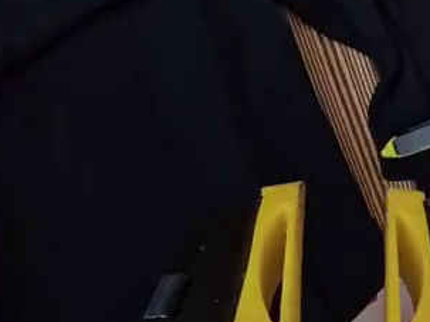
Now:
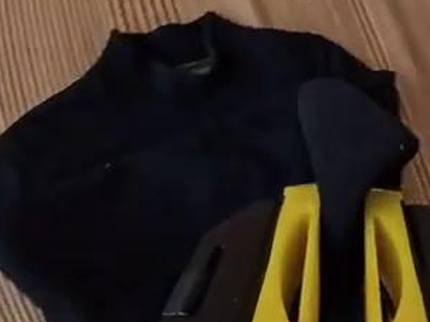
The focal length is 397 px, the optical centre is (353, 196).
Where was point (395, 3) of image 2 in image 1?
out of view
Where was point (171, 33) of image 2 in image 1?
out of view
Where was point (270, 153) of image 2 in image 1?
out of view
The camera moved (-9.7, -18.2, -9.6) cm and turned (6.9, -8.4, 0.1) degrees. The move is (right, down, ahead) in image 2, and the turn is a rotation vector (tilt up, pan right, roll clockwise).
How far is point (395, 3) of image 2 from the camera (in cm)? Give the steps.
In image 1: out of view, so can't triangulate
Depth by eye ≈ 69.0 cm
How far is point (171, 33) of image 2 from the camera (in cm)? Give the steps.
In image 1: out of view, so can't triangulate
Depth by eye ≈ 45.2 cm
